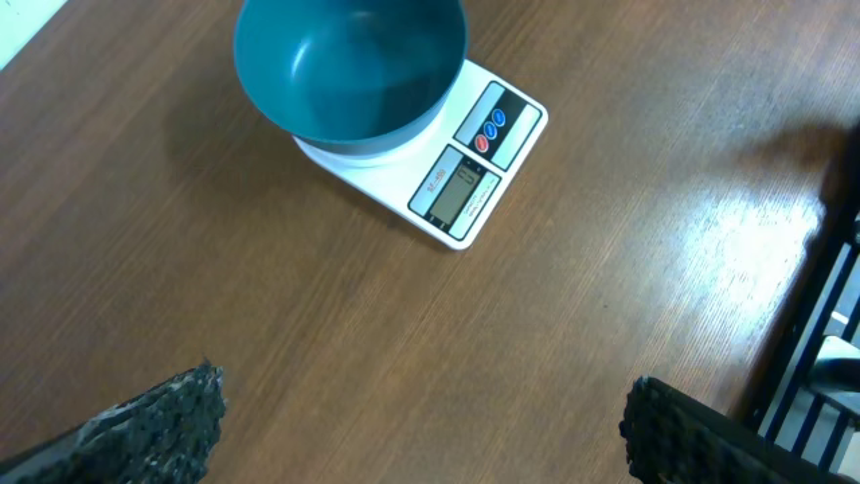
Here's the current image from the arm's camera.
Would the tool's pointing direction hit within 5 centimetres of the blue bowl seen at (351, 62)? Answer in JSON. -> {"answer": false}
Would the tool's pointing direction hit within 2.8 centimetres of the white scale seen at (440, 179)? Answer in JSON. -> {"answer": false}
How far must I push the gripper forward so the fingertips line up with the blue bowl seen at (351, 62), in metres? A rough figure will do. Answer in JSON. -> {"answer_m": 0.34}
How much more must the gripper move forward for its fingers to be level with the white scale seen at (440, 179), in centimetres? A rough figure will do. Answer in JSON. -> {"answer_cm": 29}
